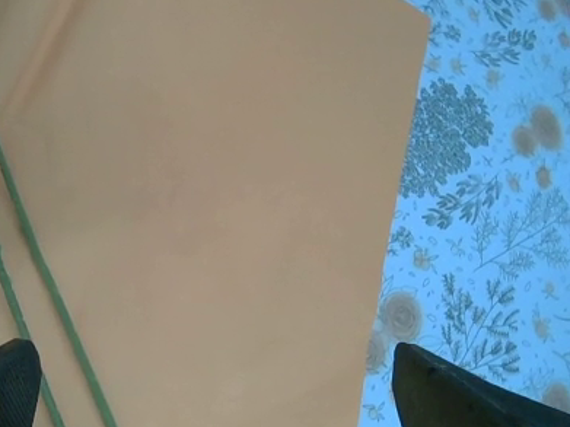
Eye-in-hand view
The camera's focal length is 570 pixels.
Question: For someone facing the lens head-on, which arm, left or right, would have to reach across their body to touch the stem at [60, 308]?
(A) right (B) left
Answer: (B)

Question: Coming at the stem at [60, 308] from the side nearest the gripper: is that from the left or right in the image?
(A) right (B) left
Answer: (A)

